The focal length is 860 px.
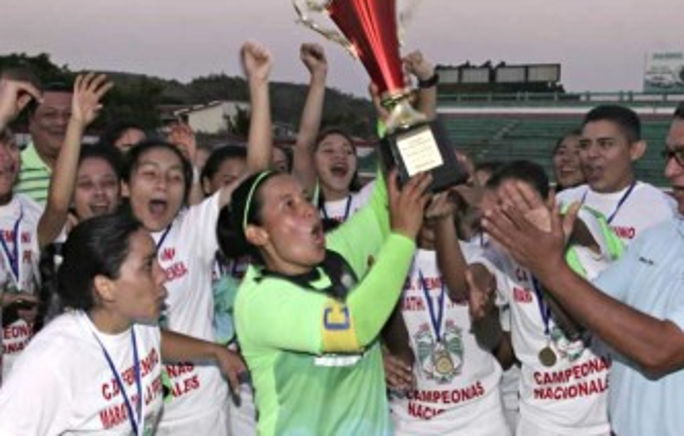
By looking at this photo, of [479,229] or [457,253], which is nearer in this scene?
[457,253]

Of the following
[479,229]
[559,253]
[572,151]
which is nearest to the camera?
[559,253]

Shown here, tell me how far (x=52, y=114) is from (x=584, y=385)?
3502 millimetres

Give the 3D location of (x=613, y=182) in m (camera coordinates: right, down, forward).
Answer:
(1.81, -0.24, 5.82)

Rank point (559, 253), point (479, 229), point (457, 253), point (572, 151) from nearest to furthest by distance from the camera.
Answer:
point (559, 253)
point (457, 253)
point (479, 229)
point (572, 151)

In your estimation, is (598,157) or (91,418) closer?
(91,418)

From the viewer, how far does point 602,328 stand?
284 centimetres

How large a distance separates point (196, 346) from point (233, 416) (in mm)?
1119

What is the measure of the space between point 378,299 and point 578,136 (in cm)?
395

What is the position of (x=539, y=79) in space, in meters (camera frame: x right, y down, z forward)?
(11.24, -7.90, 49.70)

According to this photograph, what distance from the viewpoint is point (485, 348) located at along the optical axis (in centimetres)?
439

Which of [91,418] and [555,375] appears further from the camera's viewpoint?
[555,375]

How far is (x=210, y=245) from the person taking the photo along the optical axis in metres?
4.31

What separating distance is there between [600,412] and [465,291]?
3.23ft

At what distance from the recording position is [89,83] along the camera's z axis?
4.42 m

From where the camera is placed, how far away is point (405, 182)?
310 centimetres

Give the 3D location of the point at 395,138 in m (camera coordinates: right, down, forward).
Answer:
(0.20, -0.30, 3.32)

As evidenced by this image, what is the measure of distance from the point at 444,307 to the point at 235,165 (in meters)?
1.51

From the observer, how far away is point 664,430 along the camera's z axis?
312 centimetres

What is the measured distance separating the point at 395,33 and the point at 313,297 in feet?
4.53

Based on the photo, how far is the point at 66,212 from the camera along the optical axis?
169 inches

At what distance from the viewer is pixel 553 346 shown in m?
4.32

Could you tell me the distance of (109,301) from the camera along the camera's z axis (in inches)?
117
